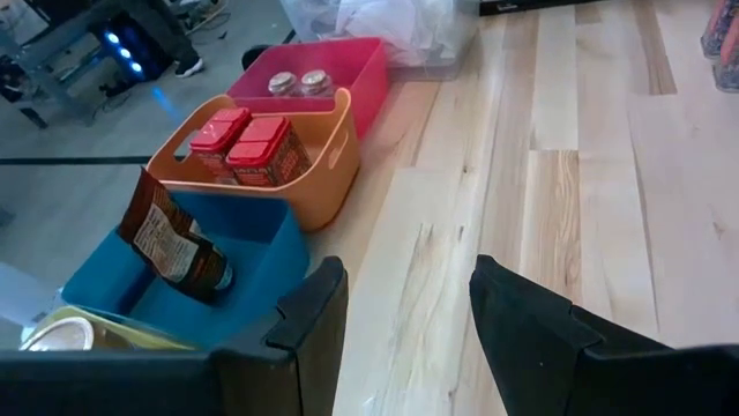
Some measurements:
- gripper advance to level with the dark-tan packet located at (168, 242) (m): 0.18
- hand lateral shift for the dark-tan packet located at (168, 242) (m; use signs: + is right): -0.18
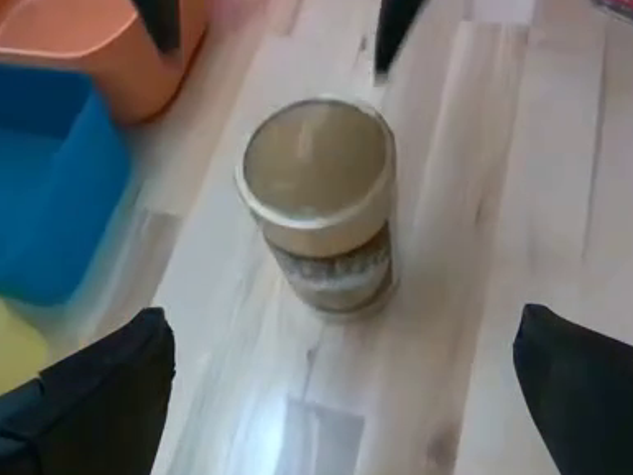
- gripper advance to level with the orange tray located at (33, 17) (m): 0.36
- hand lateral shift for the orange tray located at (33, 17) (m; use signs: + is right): -0.22
